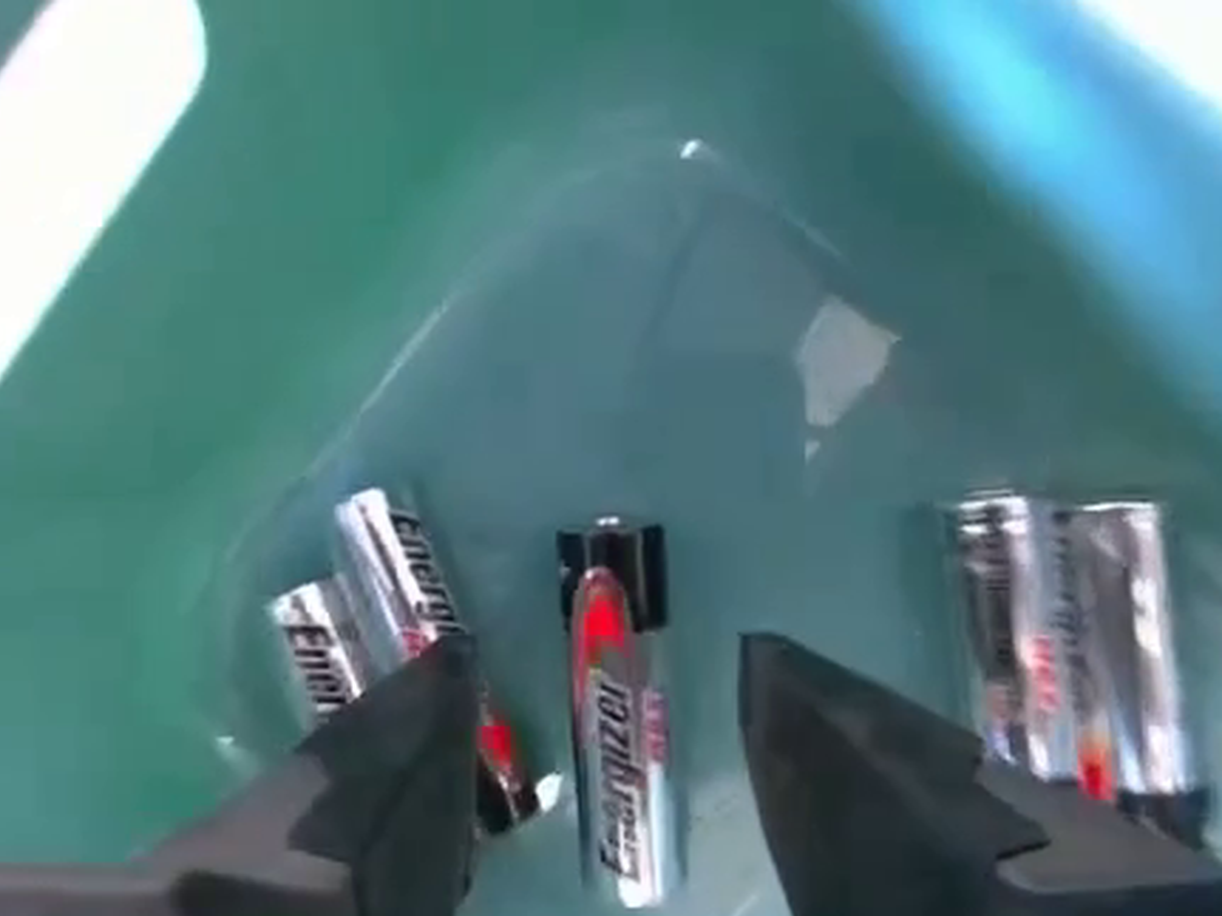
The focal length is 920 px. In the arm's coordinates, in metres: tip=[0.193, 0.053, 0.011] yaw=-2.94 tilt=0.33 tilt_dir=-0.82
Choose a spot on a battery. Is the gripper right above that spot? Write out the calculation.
Battery: at (616, 707)
Spot straight below the gripper: (631, 660)
Error right in the image ~ -0.002 m
Error up in the image ~ -0.006 m
Image right, in the arm's axes = (cos(yaw), sin(yaw)) = (cos(-2.94), sin(-2.94)) = (-0.980, -0.200)
Image up, in the arm's axes = (-sin(yaw), cos(yaw)) = (0.200, -0.980)
Move = error right * image right + error up * image up = -0.002 * (-0.980, -0.200) + (-0.006) * (0.200, -0.980) = (0.001, 0.006) m
Target = tip + move = (0.193, 0.053) + (0.001, 0.006) = (0.194, 0.059) m
Distance to move = sqrt(0.001**2 + 0.006**2) = 0.006 m
Lined up (within 0.02 m)? 0.006 < 0.02, so yes
